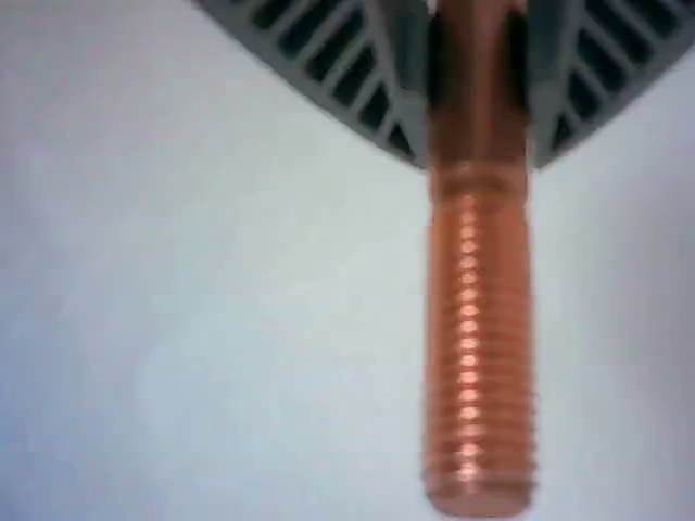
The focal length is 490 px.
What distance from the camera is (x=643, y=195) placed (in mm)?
160

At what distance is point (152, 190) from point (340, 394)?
0.344ft

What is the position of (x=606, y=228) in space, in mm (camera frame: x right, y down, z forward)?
(90, -9, 165)

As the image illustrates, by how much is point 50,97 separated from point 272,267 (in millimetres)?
89

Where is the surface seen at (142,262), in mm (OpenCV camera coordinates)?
(-69, 3, 178)

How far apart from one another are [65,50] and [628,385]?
0.746 ft

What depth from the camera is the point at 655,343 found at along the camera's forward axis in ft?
0.59

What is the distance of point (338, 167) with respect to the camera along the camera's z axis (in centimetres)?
16.2

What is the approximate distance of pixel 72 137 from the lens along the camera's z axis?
0.534ft

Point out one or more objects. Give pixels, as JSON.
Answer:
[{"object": "copper bolt", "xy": [478, 327]}]

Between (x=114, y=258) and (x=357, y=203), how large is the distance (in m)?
0.09

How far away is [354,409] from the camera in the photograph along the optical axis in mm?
200

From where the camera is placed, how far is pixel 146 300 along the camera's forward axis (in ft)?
0.60

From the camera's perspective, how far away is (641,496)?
20.9 centimetres

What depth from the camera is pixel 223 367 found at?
195mm
